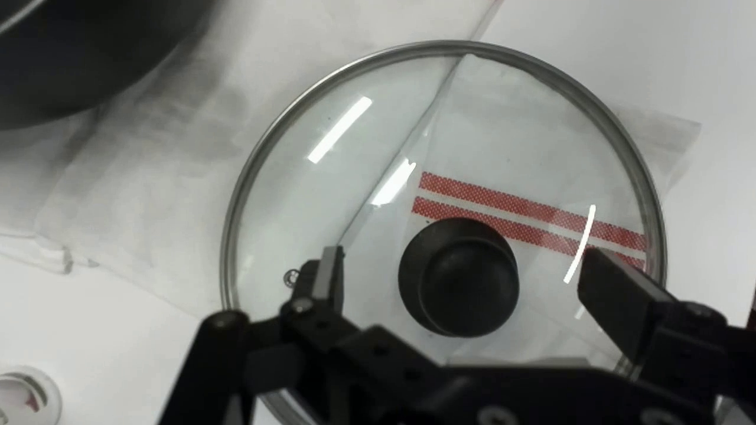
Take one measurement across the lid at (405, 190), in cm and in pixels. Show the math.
Actual span ≈ 24.2 cm
Opposite edges: (251, 155), (664, 249)
Span in the image = sqrt((664 - 251)^2 + (249 - 155)^2) = 424 px
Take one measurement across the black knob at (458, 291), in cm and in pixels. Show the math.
Actual span ≈ 5.7 cm
Opposite edges: (458, 218), (458, 336)
Span in the image = 336 - 218 = 118 px
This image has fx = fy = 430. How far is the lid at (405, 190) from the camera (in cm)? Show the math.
Depth = focal length * actual span / span in the image = 430 * 24.2 / 424 = 24.5 cm
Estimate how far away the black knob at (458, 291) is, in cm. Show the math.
Depth = focal length * actual span / span in the image = 430 * 5.7 / 118 = 20.8 cm
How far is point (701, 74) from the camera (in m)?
0.260
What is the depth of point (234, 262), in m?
0.246
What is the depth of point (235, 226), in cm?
24.3
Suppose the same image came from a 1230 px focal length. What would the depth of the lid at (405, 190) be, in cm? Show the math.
Depth = focal length * actual span / span in the image = 1230 * 24.2 / 424 = 70.2 cm
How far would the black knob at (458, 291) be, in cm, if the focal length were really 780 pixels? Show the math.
Depth = focal length * actual span / span in the image = 780 * 5.7 / 118 = 37.7 cm
